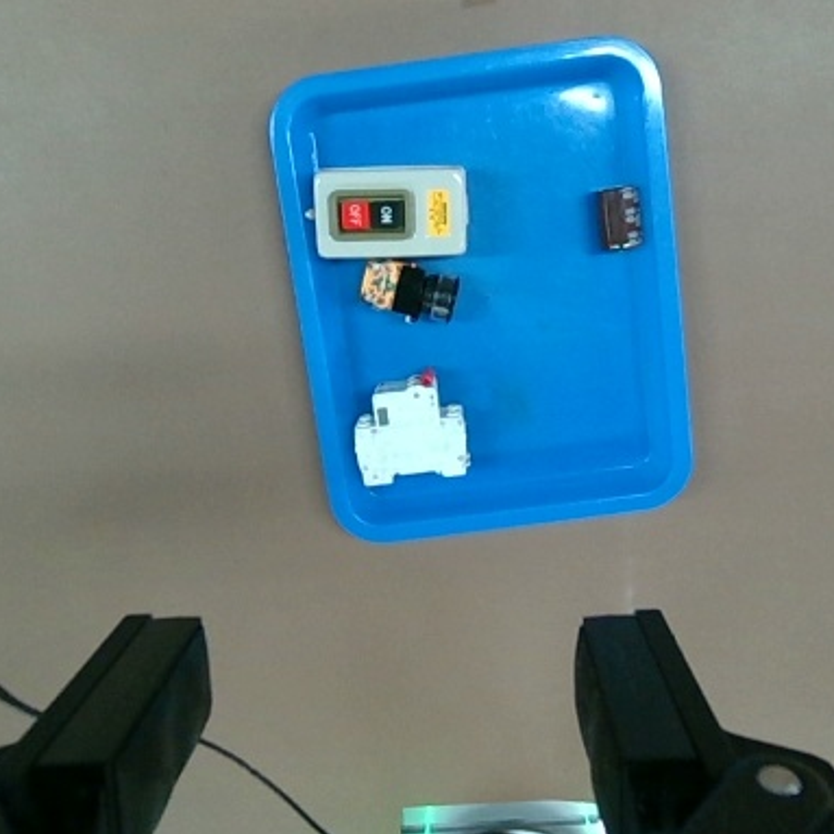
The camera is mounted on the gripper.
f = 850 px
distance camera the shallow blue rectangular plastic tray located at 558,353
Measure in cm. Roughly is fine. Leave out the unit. 62
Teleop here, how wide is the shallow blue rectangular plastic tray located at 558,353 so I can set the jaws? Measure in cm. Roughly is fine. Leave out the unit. 26
